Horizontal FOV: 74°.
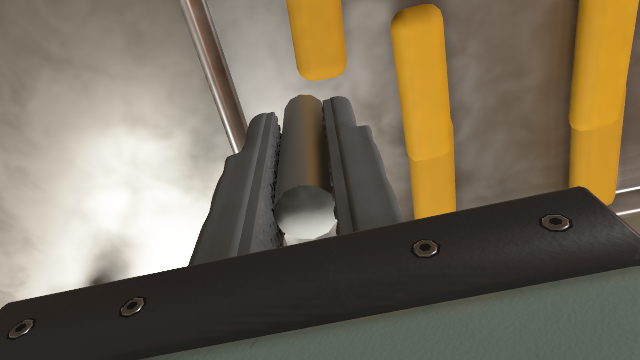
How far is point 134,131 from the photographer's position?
52.1 centimetres

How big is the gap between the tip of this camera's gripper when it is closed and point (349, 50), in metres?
0.31

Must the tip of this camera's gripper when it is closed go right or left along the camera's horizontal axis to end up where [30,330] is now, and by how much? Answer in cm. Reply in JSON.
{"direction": "left", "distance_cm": 4.4}

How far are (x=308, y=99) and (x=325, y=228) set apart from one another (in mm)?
80

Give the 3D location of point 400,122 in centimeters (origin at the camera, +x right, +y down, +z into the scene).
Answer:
(9.8, -7.0, 51.5)

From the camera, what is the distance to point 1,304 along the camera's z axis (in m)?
0.65

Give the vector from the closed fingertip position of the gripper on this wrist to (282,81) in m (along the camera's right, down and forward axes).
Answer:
(-0.036, -0.091, 0.300)

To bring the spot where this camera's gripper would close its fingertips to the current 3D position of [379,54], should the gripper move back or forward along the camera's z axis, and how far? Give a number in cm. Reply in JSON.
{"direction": "forward", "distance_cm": 28.9}

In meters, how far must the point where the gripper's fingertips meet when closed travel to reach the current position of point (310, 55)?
0.28

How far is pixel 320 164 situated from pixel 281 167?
0.046ft

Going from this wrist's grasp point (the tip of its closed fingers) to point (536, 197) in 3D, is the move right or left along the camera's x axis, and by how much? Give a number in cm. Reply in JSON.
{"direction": "right", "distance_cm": 4.4}

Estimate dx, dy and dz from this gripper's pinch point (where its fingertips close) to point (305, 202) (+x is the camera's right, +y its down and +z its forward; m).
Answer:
(0.002, 0.028, -0.057)

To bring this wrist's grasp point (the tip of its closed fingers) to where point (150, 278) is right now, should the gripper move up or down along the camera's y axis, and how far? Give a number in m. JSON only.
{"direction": "down", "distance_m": 0.040}

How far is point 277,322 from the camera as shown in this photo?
0.06 metres

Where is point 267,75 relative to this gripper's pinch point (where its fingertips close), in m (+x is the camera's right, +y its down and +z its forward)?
(-0.053, -0.097, 0.296)

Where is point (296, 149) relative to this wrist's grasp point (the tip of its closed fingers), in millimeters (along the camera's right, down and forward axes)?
(-2, 11, -38)

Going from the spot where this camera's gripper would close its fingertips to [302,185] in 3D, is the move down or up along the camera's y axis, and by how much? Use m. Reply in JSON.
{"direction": "down", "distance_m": 0.023}

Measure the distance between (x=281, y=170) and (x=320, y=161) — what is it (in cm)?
1.3

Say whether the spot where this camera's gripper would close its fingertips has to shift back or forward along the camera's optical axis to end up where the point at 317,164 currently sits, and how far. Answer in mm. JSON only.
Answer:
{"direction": "back", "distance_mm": 47}

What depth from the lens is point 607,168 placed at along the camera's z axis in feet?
1.70
